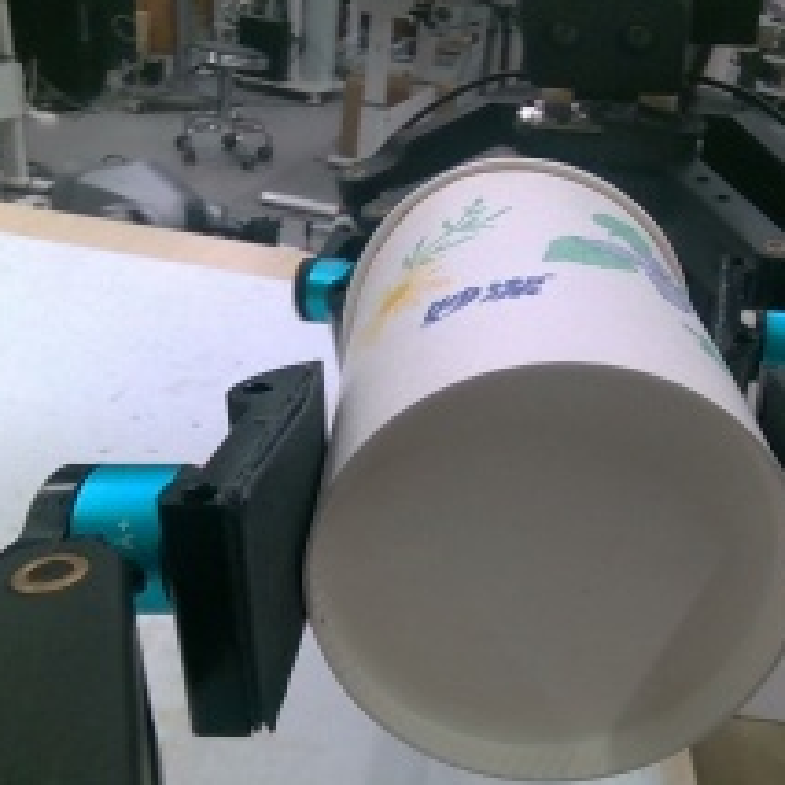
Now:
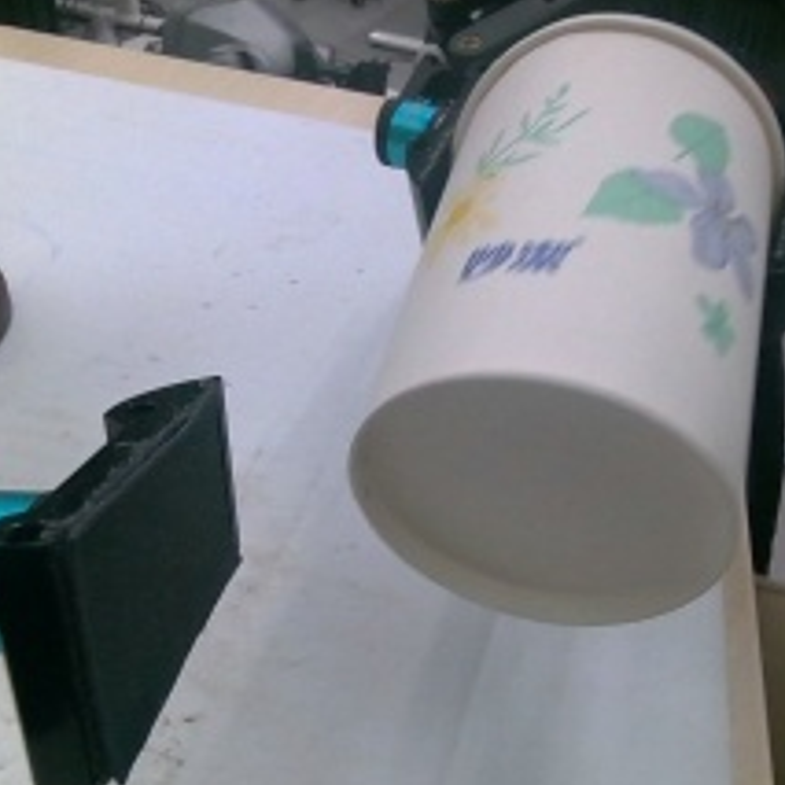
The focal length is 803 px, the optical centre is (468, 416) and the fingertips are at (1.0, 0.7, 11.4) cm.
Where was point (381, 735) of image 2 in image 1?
out of view
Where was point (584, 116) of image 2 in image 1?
[508, 210]
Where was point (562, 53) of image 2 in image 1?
[467, 185]
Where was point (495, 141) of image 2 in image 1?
[418, 245]
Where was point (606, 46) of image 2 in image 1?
[512, 176]
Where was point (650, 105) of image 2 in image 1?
[568, 205]
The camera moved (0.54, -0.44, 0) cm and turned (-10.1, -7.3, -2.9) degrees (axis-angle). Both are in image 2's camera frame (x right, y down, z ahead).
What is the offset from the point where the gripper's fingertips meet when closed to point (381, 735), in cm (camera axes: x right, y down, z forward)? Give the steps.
Match in image 1: out of view, so can't triangulate
Depth ≈ 21.2 cm
Right of the camera = (x - centre x) × depth / focal length = (381 - 468) × 21.2 / 803 = -2.3 cm
Down from the camera = (y - centre y) × depth / focal length = (735 - 416) × 21.2 / 803 = 8.4 cm
Offset = (right, down, depth) - fingertips = (-2.3, 8.4, 21.2) - (1.0, 0.7, 11.4) = (-3.3, 7.7, 9.8) cm
Is that point where the fingertips would close? no
